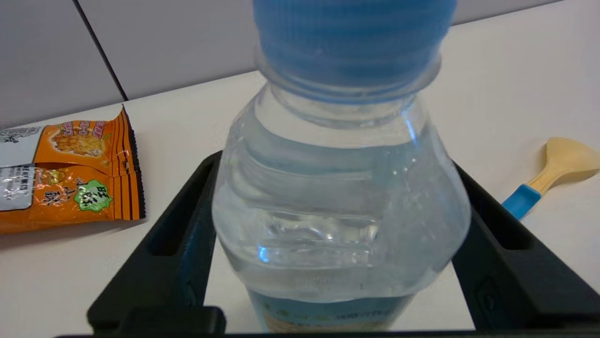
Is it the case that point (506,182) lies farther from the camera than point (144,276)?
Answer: yep
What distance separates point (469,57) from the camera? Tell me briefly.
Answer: 38.2 centimeters.
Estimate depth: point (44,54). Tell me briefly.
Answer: Depth: 26.9 centimeters.
